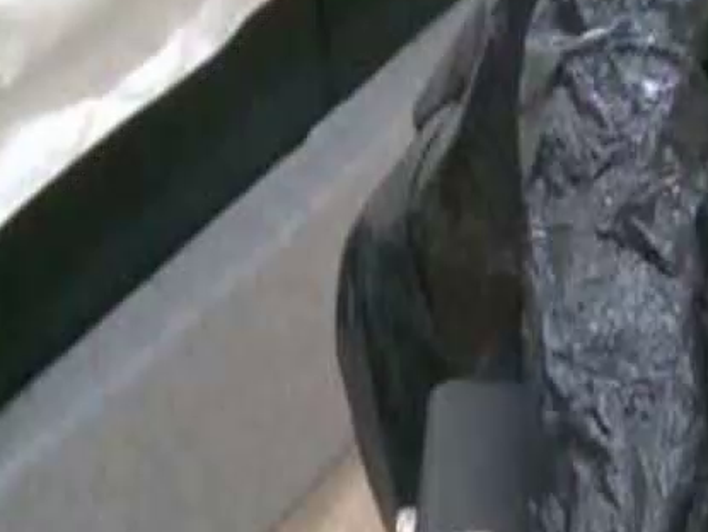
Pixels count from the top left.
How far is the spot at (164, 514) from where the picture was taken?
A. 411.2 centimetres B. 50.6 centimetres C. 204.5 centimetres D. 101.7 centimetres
B. 50.6 centimetres
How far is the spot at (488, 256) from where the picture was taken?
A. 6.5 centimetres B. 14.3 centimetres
B. 14.3 centimetres
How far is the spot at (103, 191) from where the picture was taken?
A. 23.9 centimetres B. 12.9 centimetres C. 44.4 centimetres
C. 44.4 centimetres
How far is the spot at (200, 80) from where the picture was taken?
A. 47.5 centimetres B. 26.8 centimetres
A. 47.5 centimetres
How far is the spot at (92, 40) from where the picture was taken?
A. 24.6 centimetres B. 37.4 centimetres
B. 37.4 centimetres
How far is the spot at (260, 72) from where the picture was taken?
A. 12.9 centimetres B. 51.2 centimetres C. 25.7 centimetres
B. 51.2 centimetres
